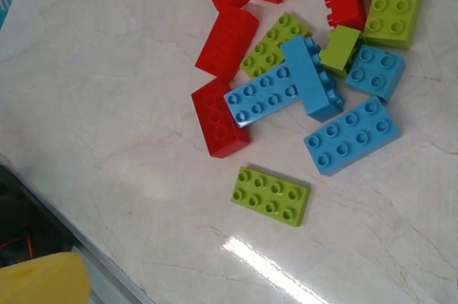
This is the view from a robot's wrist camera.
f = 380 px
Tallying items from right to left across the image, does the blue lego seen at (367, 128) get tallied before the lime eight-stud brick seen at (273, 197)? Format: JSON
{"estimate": "yes"}
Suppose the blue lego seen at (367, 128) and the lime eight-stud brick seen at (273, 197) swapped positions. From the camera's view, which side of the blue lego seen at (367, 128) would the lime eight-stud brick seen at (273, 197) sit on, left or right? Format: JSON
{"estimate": "right"}
